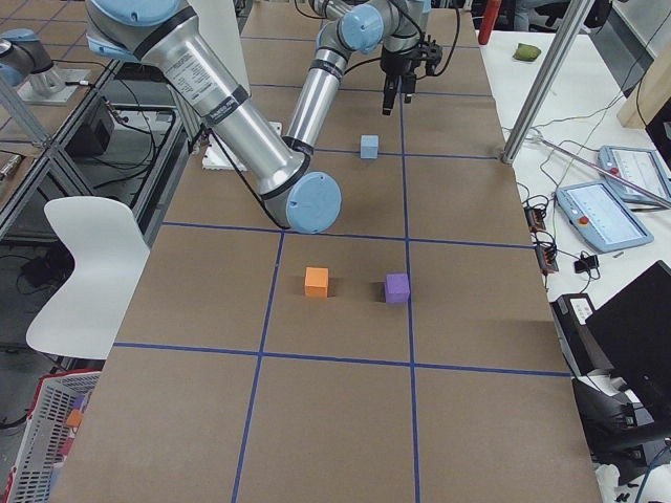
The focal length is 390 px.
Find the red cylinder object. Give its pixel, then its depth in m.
(491, 15), 2.008 m
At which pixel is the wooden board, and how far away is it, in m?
(650, 94), 1.597 m
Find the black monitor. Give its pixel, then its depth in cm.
(632, 329), 86.9 cm
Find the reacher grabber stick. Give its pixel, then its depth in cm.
(535, 134), 168.0 cm
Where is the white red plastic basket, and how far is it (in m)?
(60, 401), 1.662 m
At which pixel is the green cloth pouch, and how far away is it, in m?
(524, 51), 2.018 m
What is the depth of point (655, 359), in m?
0.83
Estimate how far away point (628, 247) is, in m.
1.32
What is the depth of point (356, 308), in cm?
109.4
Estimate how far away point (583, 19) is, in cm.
101.2
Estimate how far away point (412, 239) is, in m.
1.23
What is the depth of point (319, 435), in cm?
91.0
